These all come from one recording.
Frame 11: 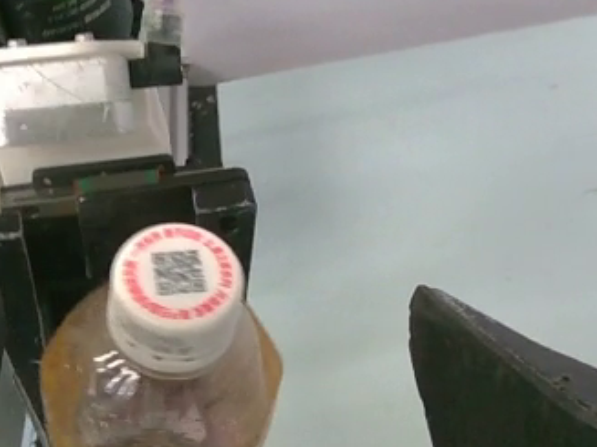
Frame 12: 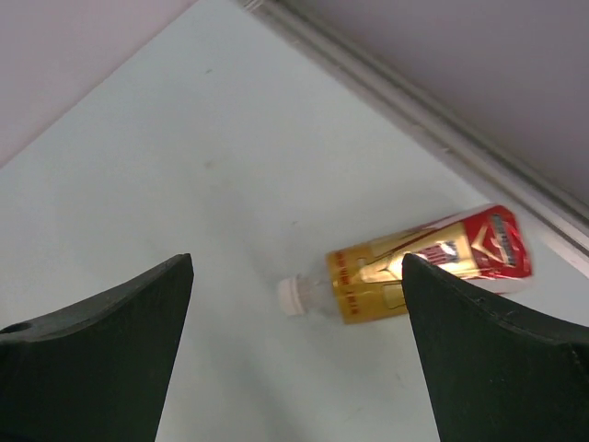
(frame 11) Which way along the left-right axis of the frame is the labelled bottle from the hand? Left.
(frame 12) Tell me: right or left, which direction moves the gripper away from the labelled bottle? Left.
